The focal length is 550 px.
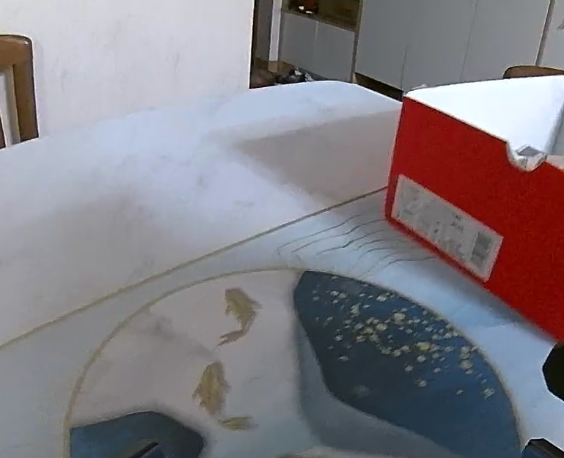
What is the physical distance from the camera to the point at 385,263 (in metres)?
0.395

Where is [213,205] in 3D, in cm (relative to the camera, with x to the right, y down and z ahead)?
(-5.7, -2.0, 45.1)

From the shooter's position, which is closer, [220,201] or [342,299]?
[342,299]

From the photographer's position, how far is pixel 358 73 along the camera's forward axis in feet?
9.158

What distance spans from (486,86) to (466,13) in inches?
78.63

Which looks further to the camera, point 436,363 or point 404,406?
point 436,363

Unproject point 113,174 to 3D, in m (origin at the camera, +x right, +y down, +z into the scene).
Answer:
(-0.156, -0.053, 0.494)

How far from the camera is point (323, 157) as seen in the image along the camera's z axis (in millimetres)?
541

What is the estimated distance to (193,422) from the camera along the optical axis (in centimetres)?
26.8

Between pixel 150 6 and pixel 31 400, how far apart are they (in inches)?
44.79

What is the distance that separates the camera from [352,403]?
0.930 feet

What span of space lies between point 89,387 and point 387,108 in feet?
1.722

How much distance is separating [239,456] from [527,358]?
19.2 cm

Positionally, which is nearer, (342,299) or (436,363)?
(436,363)

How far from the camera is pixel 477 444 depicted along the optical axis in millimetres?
261

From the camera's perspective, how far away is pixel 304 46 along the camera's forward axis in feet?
10.028

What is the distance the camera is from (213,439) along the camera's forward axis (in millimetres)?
260
